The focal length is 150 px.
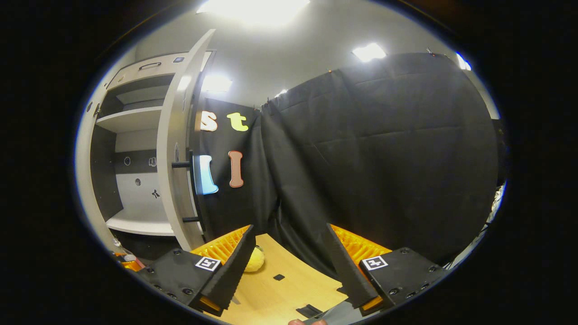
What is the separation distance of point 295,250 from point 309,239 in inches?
9.48

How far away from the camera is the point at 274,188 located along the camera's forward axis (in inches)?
50.96

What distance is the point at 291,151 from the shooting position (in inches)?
46.82

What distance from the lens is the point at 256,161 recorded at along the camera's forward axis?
133.8cm

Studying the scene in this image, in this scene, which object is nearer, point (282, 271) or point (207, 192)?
point (282, 271)

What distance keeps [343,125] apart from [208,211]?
3.456 feet

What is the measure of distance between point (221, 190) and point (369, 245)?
40.02 inches

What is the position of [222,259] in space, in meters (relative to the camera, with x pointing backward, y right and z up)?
(-0.075, -0.048, -0.077)

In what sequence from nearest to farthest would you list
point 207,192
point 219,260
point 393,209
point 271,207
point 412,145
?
1. point 219,260
2. point 412,145
3. point 393,209
4. point 207,192
5. point 271,207

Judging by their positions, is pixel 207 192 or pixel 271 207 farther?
pixel 271 207

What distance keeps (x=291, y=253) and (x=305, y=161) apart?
954 millimetres

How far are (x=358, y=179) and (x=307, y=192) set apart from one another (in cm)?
43.0

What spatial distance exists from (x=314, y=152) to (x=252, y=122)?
85.2 centimetres

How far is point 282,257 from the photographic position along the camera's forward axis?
67.8 centimetres

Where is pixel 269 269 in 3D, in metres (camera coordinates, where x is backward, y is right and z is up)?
(-0.558, -0.101, -0.603)

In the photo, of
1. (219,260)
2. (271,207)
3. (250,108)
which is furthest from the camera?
(250,108)

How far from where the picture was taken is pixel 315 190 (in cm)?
101.4

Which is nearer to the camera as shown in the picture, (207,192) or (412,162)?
(412,162)

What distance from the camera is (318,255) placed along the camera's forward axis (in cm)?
94.0

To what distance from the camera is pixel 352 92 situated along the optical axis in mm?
727

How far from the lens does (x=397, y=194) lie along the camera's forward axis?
0.57 metres

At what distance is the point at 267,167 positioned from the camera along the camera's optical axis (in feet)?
4.42

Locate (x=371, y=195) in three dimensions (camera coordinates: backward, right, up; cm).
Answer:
(-69.3, 45.4, -18.4)
